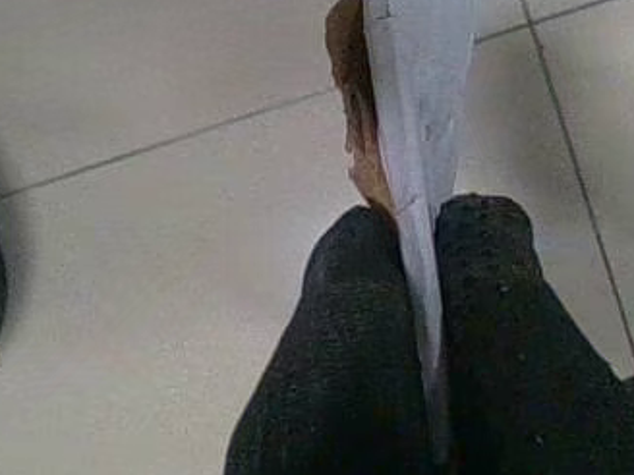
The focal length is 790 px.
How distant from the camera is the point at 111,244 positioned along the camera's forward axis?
67.0 cm

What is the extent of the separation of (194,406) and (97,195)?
194mm

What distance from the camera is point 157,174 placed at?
0.658 meters

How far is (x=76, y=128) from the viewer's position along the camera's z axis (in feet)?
2.162

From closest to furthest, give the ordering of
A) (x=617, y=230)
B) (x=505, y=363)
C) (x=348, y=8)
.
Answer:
(x=505, y=363) → (x=348, y=8) → (x=617, y=230)

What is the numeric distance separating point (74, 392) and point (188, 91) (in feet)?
0.903

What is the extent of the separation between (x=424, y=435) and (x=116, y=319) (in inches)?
25.20

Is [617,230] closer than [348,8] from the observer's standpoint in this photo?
No

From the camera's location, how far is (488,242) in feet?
0.244

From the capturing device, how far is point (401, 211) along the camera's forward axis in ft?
0.253

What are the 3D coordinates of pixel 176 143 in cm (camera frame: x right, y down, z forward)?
(-11.6, -7.8, 65.3)

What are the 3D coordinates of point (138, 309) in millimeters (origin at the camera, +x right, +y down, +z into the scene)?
(-151, 61, 674)

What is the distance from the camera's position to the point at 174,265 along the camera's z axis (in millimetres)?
669

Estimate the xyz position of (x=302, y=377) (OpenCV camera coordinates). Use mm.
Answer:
(-1, 11, 64)

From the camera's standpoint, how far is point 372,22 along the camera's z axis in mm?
82

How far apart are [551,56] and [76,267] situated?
1.396ft

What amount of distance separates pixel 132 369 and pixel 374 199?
2.073ft

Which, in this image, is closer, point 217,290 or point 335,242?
point 335,242

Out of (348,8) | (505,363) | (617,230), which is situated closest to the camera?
(505,363)

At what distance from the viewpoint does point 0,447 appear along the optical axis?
69.5 cm

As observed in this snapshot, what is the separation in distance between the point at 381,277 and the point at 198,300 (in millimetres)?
608

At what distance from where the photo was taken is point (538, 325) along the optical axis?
66mm

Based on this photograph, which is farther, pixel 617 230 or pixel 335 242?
pixel 617 230
